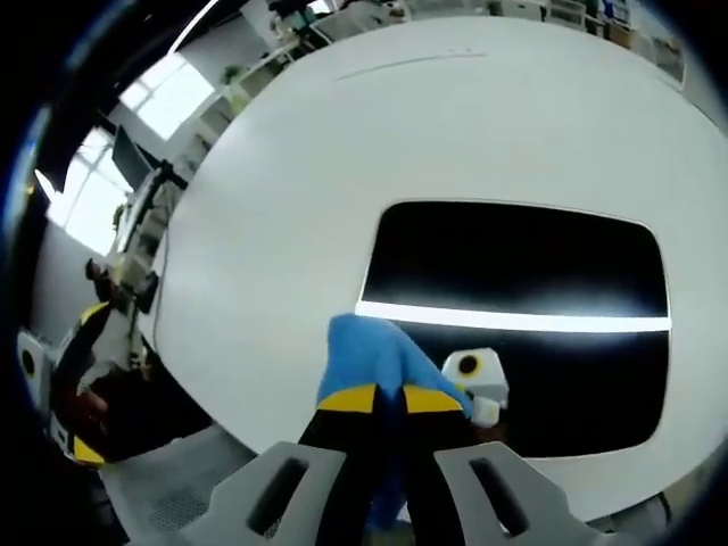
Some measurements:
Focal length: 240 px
closer to camera: pixel (538, 134) or pixel (516, 319)? Answer in a sentence.

It's pixel (516, 319).

In this photo, does pixel (240, 109) lie less than 100 centimetres from the point the shot was taken from? (yes/no)

No

I want to know how far pixel (404, 289) is from the camera. Give it in cm. Tell me briefly.

Somewhere near 15.4 centimetres.

What's the z-distance of pixel (536, 148) from the camera (cm)? Tell me briefly.

Estimated at 15.6 centimetres.

How far from pixel (516, 319) is pixel (488, 199) (cm)? Answer in a sentence.

That's roughly 8.9 centimetres.

